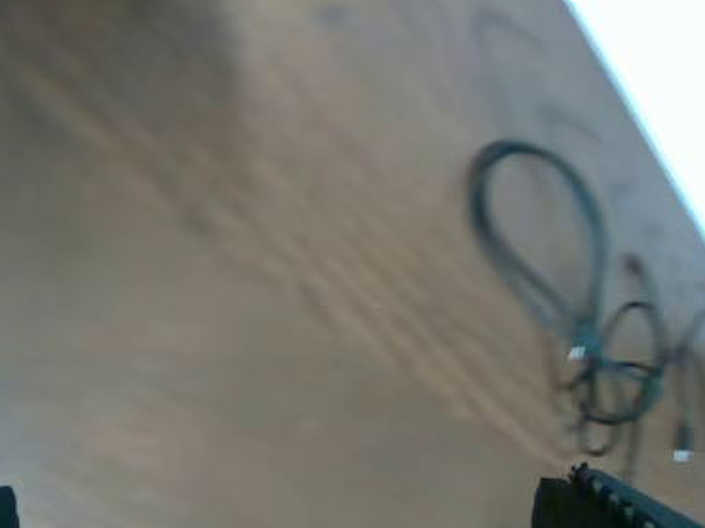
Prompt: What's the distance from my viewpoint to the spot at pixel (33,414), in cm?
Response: ~23.7 centimeters

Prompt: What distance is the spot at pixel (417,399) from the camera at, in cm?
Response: ~41.1 centimeters

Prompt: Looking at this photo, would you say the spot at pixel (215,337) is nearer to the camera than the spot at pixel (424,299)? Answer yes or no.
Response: Yes

